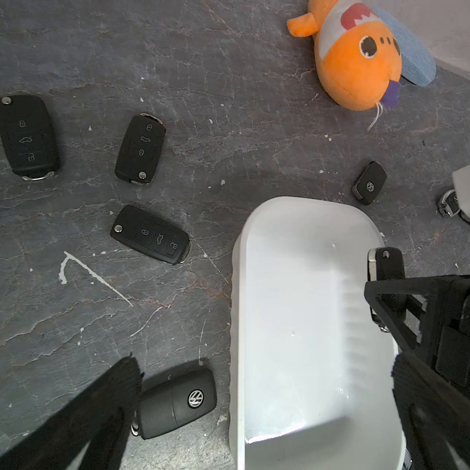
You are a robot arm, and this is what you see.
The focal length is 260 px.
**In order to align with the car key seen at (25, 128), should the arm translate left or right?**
Left.

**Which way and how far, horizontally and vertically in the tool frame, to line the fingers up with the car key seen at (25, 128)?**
197 millimetres left, 57 millimetres up.

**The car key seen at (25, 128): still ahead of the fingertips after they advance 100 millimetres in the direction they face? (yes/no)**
Yes.

